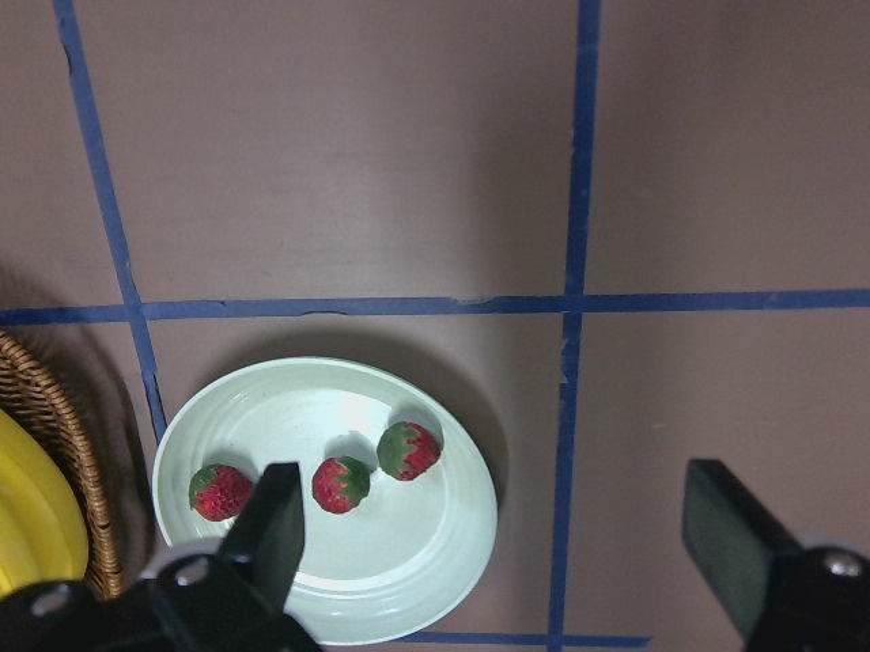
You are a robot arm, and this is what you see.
Query: What lateral offset do the fingertips have to make up to be aligned with the gripped strawberry seen at (219, 492)? Measure in cm.
Result: Left 14 centimeters.
Query: What's the camera depth reading for the gripped strawberry seen at (219, 492)? Measure in cm.
Result: 35 centimeters.
Query: how far up or down should you move the gripper, in its own frame, to line up on the gripped strawberry seen at (219, 492)? Measure in cm.
Result: Down 9 centimeters.
